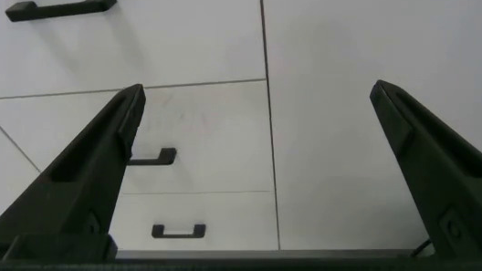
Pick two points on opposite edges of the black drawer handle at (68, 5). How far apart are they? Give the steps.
Physical span ≈ 10.2 cm
Edges: (6, 13), (116, 0)
Span in pixels = √((116 - 6)² + (13 - 0)²) = 111 px
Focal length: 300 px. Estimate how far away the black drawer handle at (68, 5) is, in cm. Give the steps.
Distance from the camera = focal length × physical span / span in pixels = 300 × 10.2 / 111 = 27.6 cm
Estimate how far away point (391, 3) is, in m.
0.256
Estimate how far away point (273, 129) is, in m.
0.368
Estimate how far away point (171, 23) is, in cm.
28.2
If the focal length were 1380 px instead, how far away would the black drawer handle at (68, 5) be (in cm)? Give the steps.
Distance from the camera = focal length × physical span / span in pixels = 1380 × 10.2 / 111 = 126.8 cm
